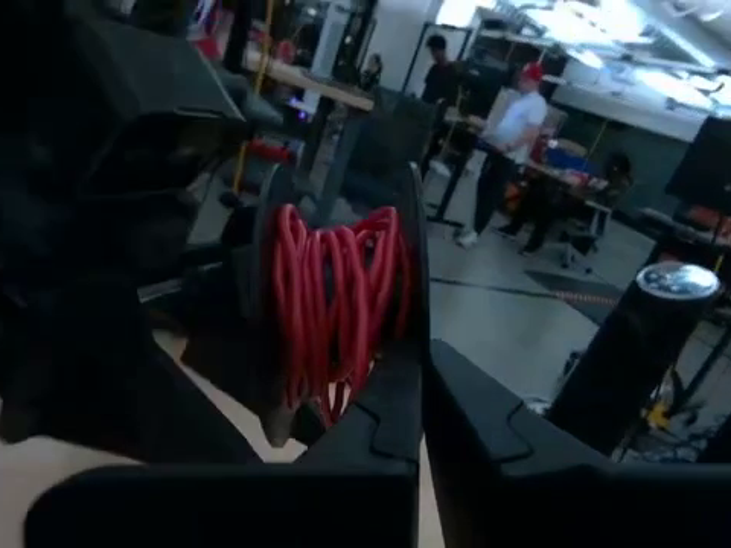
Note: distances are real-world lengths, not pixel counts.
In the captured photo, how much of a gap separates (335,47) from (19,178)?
409.6cm

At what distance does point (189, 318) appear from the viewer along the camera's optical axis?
0.664ft

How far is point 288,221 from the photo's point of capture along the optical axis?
0.123 meters

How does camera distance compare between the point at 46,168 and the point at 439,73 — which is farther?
the point at 439,73

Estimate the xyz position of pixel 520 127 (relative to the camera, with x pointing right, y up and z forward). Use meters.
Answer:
(1.272, 1.207, 4.046)

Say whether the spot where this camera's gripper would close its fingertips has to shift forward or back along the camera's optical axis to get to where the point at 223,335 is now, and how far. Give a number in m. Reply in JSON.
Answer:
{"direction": "forward", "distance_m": 0.087}

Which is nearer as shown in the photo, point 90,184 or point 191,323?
point 90,184

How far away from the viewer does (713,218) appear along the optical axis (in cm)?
222.4

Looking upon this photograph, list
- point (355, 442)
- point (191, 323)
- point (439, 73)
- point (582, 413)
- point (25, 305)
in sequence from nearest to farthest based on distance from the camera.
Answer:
1. point (355, 442)
2. point (25, 305)
3. point (191, 323)
4. point (582, 413)
5. point (439, 73)

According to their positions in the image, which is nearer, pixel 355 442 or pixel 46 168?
pixel 355 442

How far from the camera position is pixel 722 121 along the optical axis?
88.05 inches

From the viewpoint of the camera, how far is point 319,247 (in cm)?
12.0

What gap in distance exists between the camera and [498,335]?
2.980 meters

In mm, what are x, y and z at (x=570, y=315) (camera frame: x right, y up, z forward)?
(1574, -324, 3767)

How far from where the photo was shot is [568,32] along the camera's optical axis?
15.999ft

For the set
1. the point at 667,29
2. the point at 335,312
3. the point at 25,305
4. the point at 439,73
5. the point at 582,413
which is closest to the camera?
the point at 335,312

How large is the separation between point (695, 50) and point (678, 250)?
10.630ft

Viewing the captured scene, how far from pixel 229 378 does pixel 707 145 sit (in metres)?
2.760

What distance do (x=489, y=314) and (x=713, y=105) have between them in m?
3.194

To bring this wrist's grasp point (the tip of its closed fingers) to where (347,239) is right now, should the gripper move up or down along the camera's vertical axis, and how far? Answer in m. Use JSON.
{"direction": "up", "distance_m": 0.027}

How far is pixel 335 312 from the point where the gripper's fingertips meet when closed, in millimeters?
22

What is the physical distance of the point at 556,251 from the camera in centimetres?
485.0

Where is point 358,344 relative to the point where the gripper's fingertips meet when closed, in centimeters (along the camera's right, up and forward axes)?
(-1.4, 0.3, 0.2)

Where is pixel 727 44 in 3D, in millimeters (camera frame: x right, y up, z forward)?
(3278, 2077, 4395)

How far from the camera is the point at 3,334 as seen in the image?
138mm

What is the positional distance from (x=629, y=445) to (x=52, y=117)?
8.406 feet

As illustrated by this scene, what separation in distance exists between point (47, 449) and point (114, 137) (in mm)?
348
